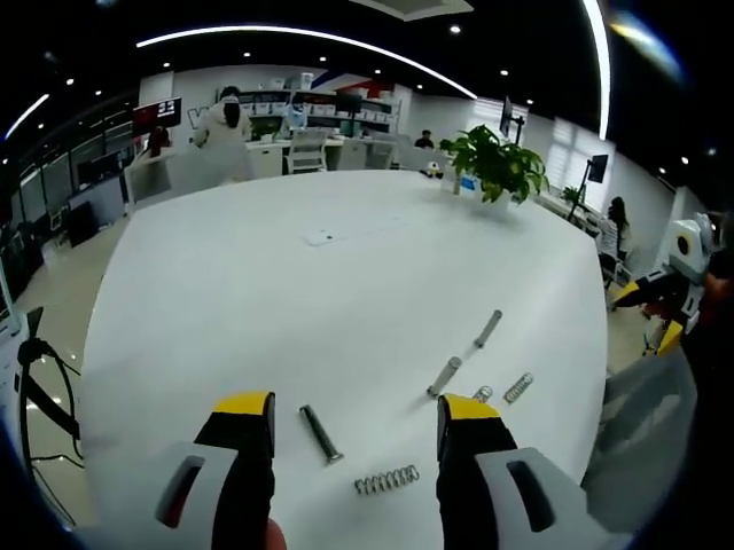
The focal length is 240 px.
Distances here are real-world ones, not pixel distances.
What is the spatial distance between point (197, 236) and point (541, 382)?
26.63 inches

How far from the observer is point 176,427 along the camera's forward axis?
5.92 inches

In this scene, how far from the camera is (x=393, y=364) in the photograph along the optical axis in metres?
0.256

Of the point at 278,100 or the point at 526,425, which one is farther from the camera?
the point at 278,100

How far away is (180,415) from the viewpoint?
16.3cm

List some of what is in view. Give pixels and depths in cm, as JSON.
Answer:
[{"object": "bare spring", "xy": [387, 480], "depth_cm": 15.3}]

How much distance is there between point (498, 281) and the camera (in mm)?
426

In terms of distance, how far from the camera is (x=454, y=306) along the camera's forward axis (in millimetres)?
349

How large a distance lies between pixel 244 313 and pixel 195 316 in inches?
2.89

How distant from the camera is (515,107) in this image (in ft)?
12.105

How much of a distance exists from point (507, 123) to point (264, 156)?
2.521 meters

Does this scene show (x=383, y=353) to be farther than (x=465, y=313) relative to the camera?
No

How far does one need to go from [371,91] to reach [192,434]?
23.491 ft

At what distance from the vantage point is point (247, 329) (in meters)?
0.268

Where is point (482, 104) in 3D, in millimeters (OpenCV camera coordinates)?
(3078, -4631, 4340)

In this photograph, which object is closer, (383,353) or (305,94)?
(383,353)

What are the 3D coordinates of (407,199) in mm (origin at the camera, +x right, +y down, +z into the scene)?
(156, -293, 782)

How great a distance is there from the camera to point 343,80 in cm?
445.4
